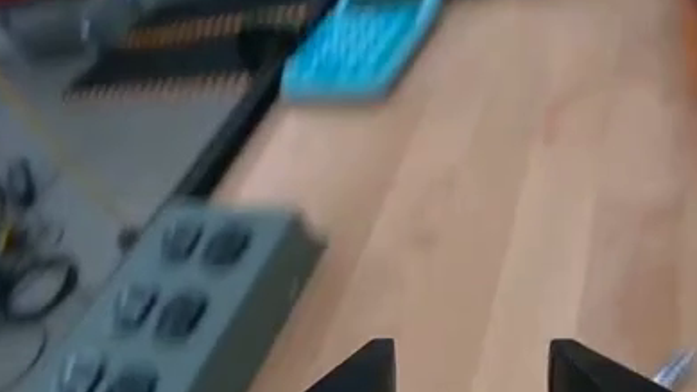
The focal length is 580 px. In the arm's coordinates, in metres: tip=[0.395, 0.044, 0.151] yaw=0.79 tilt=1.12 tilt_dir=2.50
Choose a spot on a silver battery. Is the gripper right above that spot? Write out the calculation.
Silver battery: at (671, 369)
Spot straight below the gripper: below the image
Error right in the image: about 0.055 m
Error up in the image: about 0.081 m
Image right, in the arm's axes = (cos(yaw), sin(yaw)) = (cos(0.79), sin(0.79)) = (0.704, 0.710)
Image up, in the arm's axes = (-sin(yaw), cos(yaw)) = (-0.710, 0.704)
Move = error right * image right + error up * image up = 0.055 * (0.704, 0.710) + 0.081 * (-0.710, 0.704) = (-0.019, 0.096) m
New position = tip + move = (0.395, 0.044) + (-0.019, 0.096) = (0.376, 0.140) m
Length of the move = sqrt((-0.019)^2 + 0.096^2) = 0.098 m
Lined up (within 0.02 m)? 0.098 >= 0.02, so no
